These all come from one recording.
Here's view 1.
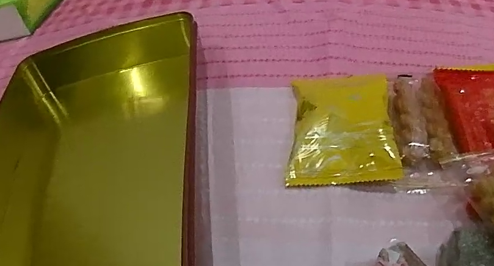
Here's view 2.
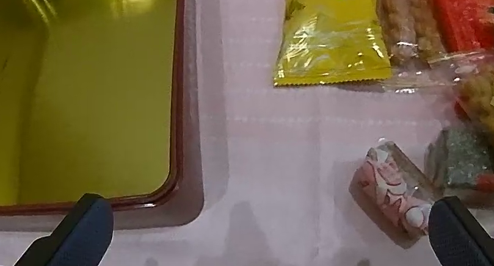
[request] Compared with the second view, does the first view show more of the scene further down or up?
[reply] up
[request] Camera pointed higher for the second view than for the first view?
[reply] no
